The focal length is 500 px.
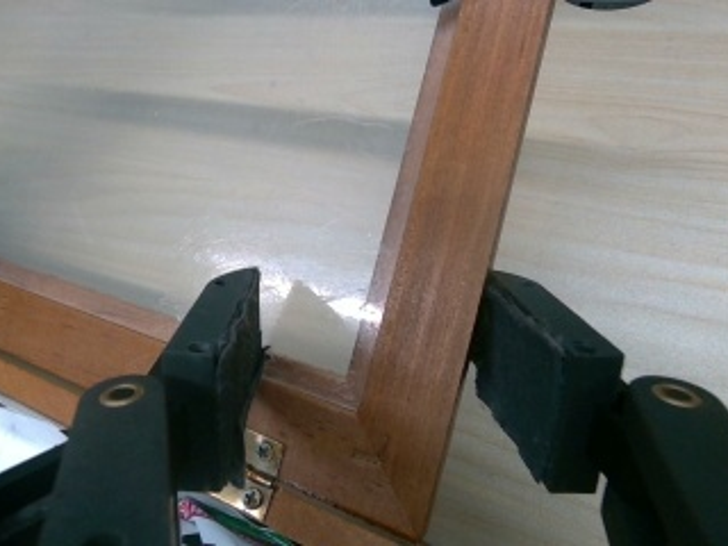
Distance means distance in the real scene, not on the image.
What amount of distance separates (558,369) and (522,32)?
0.065 m

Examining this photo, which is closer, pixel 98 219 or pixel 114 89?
pixel 98 219

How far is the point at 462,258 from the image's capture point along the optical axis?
0.092 metres

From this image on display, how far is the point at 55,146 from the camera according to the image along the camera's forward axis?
0.254 metres

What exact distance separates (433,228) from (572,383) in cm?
3.7

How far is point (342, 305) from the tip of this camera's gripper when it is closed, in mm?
62

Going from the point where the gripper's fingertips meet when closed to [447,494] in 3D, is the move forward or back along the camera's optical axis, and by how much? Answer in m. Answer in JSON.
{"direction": "forward", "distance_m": 0.028}

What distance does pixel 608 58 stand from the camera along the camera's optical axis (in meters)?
0.202

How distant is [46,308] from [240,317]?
79mm

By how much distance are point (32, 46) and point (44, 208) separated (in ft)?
0.506

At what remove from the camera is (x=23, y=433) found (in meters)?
0.127

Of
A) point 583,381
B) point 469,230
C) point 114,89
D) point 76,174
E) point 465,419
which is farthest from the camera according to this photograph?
point 114,89

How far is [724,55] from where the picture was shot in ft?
0.625

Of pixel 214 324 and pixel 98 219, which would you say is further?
pixel 98 219

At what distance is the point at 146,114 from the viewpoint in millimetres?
249

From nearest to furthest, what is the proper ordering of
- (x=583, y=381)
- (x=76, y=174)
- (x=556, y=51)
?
(x=583, y=381) < (x=556, y=51) < (x=76, y=174)

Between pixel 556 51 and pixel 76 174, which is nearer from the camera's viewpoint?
pixel 556 51

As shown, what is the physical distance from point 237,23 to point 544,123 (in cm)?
17.8

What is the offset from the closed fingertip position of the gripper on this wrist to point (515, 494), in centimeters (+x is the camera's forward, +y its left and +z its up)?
(2.5, -4.1, -5.4)

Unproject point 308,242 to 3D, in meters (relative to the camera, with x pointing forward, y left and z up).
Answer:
(0.190, 0.022, 0.012)

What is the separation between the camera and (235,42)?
0.261m

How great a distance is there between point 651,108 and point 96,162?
245 millimetres

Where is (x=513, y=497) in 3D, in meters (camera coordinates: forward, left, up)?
(0.138, -0.040, -0.061)

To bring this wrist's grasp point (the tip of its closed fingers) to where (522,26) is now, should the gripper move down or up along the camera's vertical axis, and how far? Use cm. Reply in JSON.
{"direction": "up", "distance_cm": 5.4}

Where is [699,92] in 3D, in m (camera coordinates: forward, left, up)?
(0.185, -0.120, 0.065)

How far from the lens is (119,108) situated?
0.257 m

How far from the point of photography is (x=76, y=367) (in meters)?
0.109
